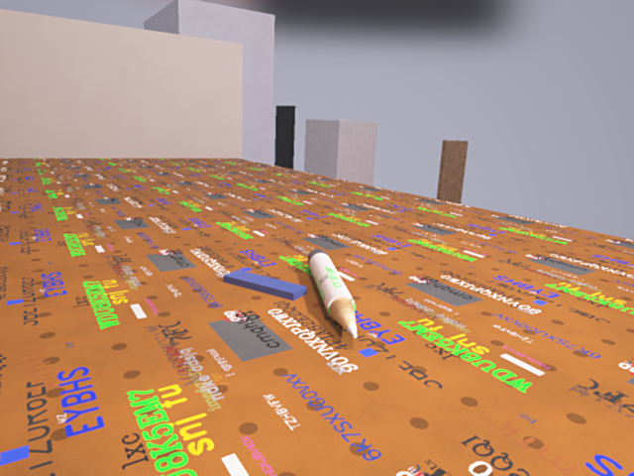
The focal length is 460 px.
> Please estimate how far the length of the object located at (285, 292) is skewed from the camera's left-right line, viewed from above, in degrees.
30
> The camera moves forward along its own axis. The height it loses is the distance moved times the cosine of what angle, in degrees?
76
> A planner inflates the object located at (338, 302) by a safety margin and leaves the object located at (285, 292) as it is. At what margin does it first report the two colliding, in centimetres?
0.7
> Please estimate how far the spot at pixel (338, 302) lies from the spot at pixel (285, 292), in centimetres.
5.1
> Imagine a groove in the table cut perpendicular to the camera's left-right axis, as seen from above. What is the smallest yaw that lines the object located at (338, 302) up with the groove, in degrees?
9
